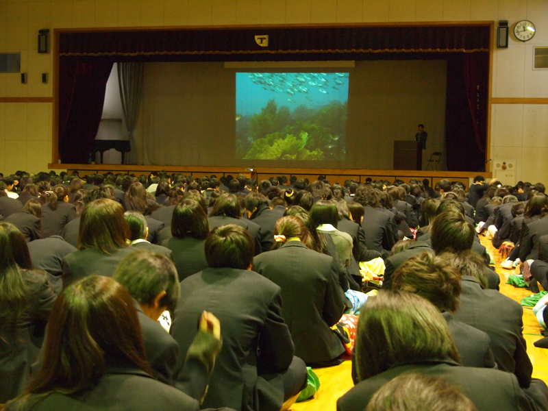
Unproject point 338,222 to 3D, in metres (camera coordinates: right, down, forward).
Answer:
(0.59, 0.16, 5.49)

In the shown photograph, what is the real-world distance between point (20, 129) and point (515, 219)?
13721 millimetres

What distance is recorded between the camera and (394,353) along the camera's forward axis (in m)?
1.61

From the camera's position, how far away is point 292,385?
309 cm

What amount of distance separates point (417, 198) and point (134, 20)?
29.7 ft

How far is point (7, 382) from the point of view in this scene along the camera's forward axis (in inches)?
110

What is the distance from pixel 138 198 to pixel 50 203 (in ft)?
2.96

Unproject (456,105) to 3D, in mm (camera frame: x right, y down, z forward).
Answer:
(5131, -2820, 16688)

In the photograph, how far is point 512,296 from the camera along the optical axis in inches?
240

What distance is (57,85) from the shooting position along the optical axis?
1609 centimetres

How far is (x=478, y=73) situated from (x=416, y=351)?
1427 centimetres

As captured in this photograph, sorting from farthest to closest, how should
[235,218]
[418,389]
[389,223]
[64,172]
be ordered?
[64,172]
[389,223]
[235,218]
[418,389]

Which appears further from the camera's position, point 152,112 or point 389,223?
point 152,112

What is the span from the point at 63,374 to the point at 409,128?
17.4 metres

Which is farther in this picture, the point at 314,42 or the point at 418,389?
the point at 314,42

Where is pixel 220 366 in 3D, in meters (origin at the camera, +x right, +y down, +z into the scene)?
(-0.23, 0.68, 2.51)

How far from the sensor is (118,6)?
15273mm

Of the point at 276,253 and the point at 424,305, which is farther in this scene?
the point at 276,253

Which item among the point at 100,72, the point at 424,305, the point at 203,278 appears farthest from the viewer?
the point at 100,72

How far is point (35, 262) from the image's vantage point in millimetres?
3520

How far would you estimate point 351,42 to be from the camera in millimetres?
14391

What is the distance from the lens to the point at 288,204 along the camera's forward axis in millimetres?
7602

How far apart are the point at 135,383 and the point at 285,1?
46.5ft
